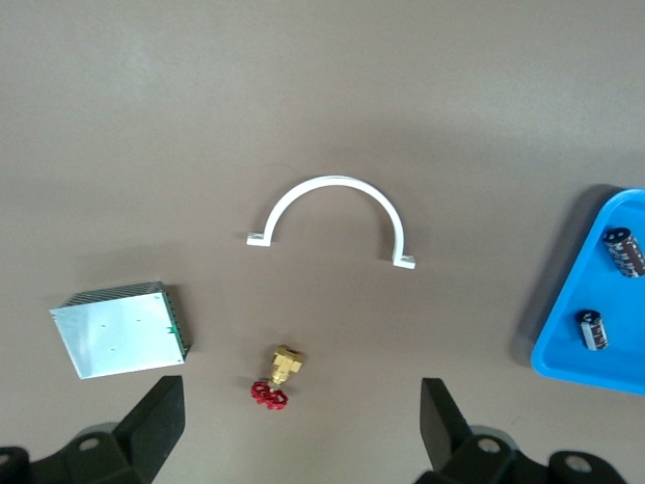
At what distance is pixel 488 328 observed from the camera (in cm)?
53.9

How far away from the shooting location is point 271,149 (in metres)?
0.449

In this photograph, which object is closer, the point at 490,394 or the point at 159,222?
the point at 159,222

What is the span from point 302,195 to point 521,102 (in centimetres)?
26.7

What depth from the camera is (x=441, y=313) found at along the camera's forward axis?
0.527 metres

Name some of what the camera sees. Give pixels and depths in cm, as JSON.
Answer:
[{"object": "white curved clip", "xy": [332, 181], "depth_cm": 44.3}, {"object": "red-handled valve", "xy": [278, 380], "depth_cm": 51.8}]

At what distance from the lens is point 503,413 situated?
1.931 ft

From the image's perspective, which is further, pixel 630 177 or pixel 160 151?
pixel 630 177

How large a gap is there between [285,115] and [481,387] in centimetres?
45.9

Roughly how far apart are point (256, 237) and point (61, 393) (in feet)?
1.155

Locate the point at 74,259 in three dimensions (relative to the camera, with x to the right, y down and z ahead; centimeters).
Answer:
(-29.5, 2.0, 47.8)

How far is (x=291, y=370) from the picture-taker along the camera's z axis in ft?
1.695

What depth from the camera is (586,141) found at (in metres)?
0.464

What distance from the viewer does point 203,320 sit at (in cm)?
51.3

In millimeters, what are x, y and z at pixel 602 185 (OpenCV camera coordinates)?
(341, -69, 482)

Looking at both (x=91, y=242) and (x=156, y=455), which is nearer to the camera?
(x=156, y=455)

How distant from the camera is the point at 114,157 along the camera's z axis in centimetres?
44.3

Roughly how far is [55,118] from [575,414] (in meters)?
0.792
